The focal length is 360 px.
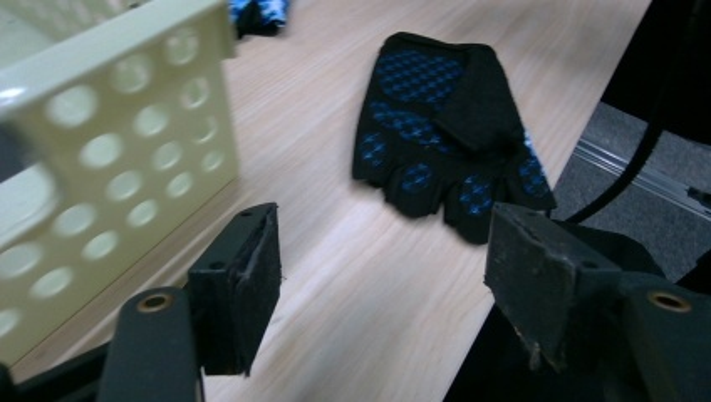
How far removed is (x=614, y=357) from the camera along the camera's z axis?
61 mm

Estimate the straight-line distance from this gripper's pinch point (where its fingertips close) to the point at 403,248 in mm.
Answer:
34

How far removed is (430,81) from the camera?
18.9 cm

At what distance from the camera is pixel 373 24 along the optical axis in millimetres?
243

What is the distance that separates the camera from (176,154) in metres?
0.12

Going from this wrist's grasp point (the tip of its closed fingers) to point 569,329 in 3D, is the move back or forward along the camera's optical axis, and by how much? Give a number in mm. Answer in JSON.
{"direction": "back", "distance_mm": 47}

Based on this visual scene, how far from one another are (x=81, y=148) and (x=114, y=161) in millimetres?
11

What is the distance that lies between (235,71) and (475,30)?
0.17 metres

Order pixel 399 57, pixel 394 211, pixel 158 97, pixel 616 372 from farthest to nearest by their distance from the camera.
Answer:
1. pixel 399 57
2. pixel 394 211
3. pixel 158 97
4. pixel 616 372

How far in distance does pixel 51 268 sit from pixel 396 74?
16.2cm

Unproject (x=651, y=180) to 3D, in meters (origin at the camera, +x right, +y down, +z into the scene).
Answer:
(0.847, -0.057, 1.023)

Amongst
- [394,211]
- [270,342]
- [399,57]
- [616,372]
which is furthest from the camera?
[399,57]

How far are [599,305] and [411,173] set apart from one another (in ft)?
0.33

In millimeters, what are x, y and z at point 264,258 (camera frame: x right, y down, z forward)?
(-20, 13, 82)

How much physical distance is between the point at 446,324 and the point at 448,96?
4.53 inches

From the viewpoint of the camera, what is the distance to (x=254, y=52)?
209 mm

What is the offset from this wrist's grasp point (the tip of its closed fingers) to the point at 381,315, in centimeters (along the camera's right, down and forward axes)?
(-0.1, 3.3, 1.3)

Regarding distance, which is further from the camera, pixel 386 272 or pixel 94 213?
pixel 386 272

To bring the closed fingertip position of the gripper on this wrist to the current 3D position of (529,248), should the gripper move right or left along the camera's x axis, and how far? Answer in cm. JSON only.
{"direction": "right", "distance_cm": 2.6}

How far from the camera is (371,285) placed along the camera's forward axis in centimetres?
13.2

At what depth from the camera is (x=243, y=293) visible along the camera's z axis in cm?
6.8

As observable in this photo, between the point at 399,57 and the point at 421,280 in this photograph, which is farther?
the point at 399,57

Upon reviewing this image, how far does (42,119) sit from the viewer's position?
0.243 ft

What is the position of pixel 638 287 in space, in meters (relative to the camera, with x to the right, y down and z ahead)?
(0.048, 0.015, 0.061)

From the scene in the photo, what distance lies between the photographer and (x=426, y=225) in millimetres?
150

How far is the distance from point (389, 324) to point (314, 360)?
0.092 ft

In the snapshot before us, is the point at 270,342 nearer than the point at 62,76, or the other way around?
the point at 62,76
